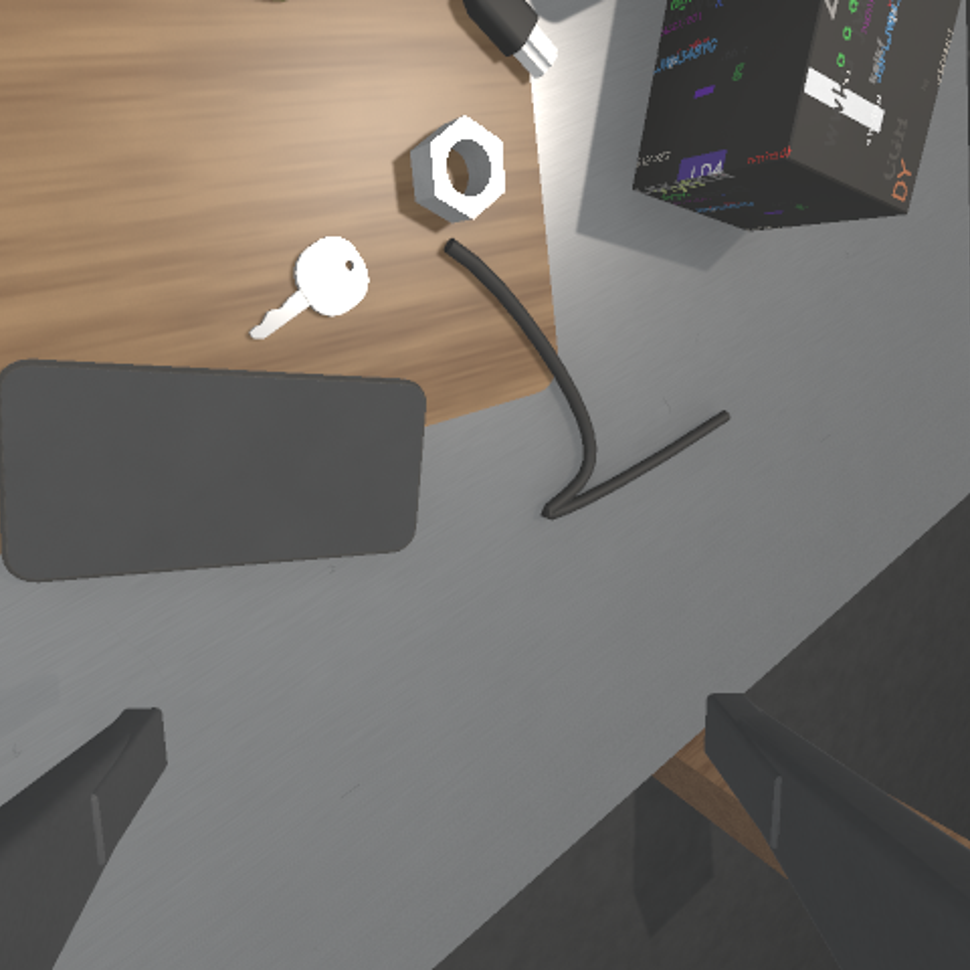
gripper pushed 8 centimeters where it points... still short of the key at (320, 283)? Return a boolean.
True
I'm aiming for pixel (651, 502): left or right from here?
Easy: right.
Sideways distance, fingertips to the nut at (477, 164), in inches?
Just about 0.8 inches to the right.
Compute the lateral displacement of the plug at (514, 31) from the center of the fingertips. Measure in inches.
1.3 inches to the right, approximately.
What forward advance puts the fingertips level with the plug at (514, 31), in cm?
The plug at (514, 31) is 19.0 centimeters ahead.
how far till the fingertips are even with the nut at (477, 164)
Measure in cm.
Roughly 19.1 centimeters ahead of the tips.
